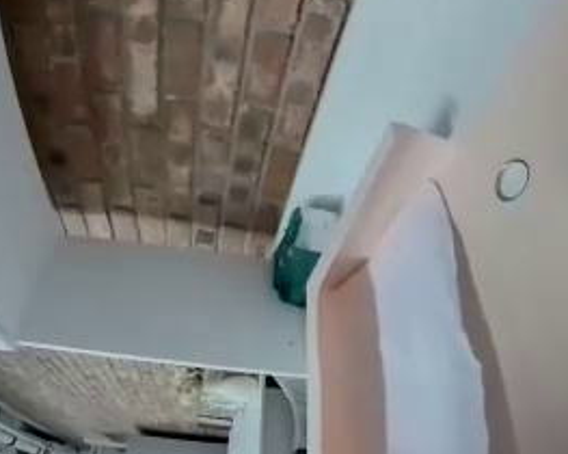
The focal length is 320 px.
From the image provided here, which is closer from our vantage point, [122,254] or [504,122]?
[504,122]

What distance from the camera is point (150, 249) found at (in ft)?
1.997

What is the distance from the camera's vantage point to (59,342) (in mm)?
432

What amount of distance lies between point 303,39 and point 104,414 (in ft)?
7.621

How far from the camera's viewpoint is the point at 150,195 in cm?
63.5

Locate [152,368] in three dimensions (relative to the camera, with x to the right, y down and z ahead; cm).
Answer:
(-55.1, 55.8, 119.4)

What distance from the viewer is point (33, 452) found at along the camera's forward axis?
6.523 ft

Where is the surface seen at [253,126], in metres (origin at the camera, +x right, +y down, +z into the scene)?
(-0.047, -0.164, 0.551)

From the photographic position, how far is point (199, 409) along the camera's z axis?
1.587m

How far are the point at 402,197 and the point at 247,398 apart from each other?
1018 millimetres

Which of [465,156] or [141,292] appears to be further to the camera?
[141,292]

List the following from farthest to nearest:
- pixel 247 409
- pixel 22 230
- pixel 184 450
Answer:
pixel 184 450 → pixel 247 409 → pixel 22 230

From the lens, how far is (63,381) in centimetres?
135.3

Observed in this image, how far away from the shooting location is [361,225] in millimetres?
333

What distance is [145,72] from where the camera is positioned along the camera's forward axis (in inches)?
18.90

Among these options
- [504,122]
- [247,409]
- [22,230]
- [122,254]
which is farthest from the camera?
[247,409]

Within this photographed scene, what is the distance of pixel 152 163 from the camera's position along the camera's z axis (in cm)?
58.7

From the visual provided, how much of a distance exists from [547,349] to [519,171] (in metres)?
0.114

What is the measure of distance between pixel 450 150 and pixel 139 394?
1.731 m

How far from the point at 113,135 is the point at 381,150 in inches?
18.09

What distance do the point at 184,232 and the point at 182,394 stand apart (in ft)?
2.126

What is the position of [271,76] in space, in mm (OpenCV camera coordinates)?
(-17, -222, 498)
